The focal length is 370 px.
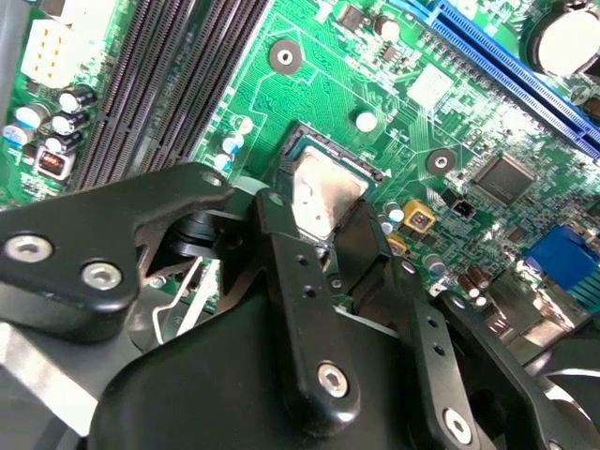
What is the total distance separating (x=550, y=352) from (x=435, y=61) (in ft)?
0.378

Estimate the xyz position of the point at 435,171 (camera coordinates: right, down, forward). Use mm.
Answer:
(57, -22, 155)

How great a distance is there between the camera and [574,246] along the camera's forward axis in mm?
159

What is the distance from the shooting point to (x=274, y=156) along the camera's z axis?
151mm

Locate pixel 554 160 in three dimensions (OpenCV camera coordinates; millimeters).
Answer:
(107, -26, 154)

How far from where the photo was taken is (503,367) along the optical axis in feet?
0.313

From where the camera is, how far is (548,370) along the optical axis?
138 millimetres

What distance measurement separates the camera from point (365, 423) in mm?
66

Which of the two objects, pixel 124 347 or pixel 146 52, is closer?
pixel 124 347

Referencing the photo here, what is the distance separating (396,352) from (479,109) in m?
0.104

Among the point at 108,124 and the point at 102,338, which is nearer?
the point at 102,338

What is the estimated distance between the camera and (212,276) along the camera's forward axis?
162mm

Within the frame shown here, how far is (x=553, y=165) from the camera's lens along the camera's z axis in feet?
0.508

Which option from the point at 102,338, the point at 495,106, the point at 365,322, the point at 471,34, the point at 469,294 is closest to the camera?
the point at 102,338

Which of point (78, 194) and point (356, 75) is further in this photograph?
point (356, 75)

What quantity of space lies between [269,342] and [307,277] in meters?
0.018

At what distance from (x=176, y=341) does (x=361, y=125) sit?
0.107 metres

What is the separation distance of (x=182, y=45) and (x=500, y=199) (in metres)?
0.141

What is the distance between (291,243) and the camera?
9.4 centimetres

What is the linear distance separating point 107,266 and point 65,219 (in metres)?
0.014

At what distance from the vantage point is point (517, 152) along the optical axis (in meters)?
0.152

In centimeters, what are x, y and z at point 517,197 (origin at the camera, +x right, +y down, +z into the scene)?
(9.4, -1.1, 15.9)

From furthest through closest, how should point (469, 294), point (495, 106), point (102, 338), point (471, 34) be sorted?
point (469, 294), point (495, 106), point (471, 34), point (102, 338)
